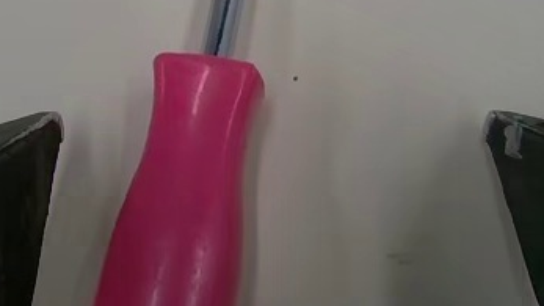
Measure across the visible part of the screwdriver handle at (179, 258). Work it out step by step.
Real size: about 2.1 cm
Edges: (110, 244), (239, 271)
Size in the image = sqrt((239 - 110)^2 + (271 - 244)^2) = 132 px
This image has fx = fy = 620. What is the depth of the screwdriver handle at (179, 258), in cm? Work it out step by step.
Distance = focal length * real size / size in the image = 620 * 2.1 / 132 = 9.9 cm
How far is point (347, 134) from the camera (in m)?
0.11
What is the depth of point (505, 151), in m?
0.09
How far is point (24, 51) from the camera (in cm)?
12.2
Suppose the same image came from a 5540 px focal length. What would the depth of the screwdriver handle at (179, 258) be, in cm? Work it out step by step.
Distance = focal length * real size / size in the image = 5540 * 2.1 / 132 = 88.1 cm
